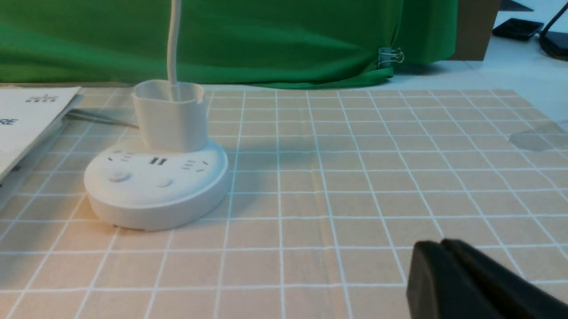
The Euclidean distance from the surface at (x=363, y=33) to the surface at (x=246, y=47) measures 18.1 cm.
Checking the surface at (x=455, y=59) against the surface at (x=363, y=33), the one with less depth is the surface at (x=363, y=33).
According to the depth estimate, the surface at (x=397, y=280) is 31.7 cm from the camera.
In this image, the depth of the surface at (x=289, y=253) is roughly 33.8 cm.
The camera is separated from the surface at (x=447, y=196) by 40.8 cm.
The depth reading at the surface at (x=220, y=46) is 61.2 cm.
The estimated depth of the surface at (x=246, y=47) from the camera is 61.5 cm.
